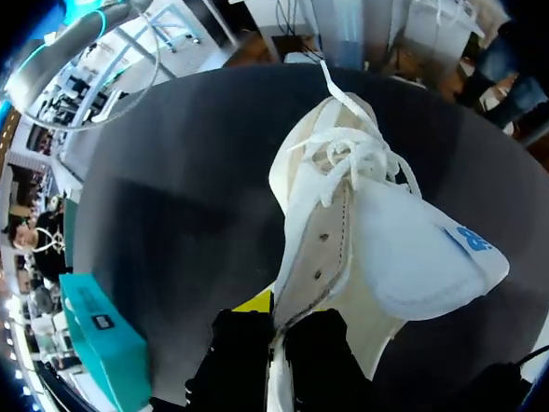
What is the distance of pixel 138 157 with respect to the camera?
390 mm

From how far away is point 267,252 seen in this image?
254 mm

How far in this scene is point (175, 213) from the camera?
0.315 m

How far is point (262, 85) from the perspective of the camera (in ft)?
1.012

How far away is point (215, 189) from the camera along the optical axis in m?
0.295

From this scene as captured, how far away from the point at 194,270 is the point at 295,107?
30.1 centimetres

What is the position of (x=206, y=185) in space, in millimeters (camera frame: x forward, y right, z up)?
(303, -109, 33)

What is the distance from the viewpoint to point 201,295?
27.4 centimetres

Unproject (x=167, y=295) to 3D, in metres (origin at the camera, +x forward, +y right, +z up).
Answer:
(0.296, -0.198, -0.160)

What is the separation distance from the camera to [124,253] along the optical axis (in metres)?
0.355

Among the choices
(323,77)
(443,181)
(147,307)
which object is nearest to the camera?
(443,181)

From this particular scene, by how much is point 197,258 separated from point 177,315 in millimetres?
125

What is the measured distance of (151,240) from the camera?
0.327 metres

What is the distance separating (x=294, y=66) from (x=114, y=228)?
554 mm

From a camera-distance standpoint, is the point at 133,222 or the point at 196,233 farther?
the point at 133,222

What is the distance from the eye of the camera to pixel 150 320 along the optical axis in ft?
0.998

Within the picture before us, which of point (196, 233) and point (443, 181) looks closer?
point (443, 181)

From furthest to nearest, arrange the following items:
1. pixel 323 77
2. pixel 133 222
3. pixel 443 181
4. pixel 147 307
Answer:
pixel 133 222
pixel 147 307
pixel 323 77
pixel 443 181

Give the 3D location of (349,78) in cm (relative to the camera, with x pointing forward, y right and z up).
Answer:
(26.1, 12.2, 21.3)

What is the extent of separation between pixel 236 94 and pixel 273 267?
0.306 meters

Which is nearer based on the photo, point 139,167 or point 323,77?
point 323,77

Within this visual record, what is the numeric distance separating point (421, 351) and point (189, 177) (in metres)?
0.464

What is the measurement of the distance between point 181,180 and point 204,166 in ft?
0.180
